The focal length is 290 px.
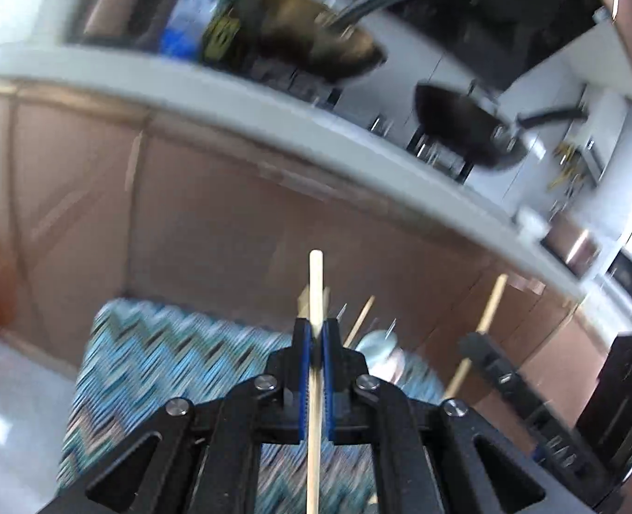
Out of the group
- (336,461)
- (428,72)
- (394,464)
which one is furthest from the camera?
(428,72)

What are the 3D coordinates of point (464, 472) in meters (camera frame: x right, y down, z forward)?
(0.034, 0.050, 0.045)

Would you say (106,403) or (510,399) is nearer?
(510,399)

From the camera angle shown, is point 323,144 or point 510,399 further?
point 323,144

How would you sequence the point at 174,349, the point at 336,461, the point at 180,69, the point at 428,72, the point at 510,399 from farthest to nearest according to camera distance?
the point at 428,72 → the point at 174,349 → the point at 336,461 → the point at 180,69 → the point at 510,399

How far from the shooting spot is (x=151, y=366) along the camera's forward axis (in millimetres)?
316

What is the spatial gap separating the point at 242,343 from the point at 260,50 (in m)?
0.54

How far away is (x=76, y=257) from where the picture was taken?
0.34m

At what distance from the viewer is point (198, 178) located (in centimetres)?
30.6

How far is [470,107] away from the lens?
1.484 ft

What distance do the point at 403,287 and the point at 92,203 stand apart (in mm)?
489

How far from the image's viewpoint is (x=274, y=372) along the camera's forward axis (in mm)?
89

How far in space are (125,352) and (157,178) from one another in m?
0.23

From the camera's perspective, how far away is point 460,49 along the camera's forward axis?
649 mm

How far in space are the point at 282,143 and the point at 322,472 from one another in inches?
16.13

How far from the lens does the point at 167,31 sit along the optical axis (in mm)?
324

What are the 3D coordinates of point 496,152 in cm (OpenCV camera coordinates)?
(38.6, -22.3, 49.3)

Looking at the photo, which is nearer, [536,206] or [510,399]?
[510,399]

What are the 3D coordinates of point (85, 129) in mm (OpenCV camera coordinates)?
(-284, -154, 238)

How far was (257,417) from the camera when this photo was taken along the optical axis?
6.8 cm

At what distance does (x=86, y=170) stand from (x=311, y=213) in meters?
0.31

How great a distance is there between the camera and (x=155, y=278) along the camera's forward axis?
15.01 inches

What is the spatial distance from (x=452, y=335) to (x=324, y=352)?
0.58 m
